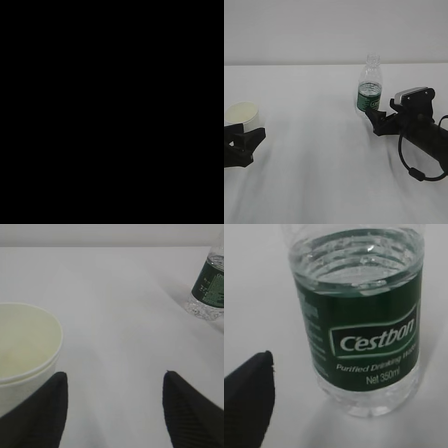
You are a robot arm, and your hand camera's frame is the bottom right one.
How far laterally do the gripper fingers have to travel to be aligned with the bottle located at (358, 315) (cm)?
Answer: 0.2 cm left.
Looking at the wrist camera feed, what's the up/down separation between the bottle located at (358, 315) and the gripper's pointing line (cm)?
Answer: 1.6 cm up.
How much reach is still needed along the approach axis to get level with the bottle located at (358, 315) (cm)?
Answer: Approximately 0.8 cm.
